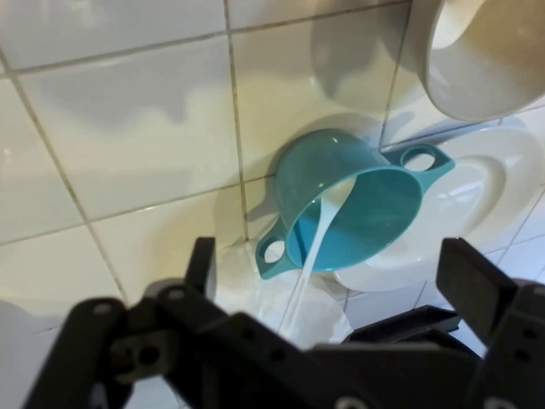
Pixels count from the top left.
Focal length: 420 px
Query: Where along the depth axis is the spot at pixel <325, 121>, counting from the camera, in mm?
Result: 297mm
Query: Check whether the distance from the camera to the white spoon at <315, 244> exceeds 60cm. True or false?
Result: false
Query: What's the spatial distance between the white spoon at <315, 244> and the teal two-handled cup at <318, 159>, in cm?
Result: 6.3cm
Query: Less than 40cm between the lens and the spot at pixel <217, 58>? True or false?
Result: true
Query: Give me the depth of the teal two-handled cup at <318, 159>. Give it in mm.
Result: 268mm
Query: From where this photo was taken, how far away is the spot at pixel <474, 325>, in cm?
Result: 14.0cm
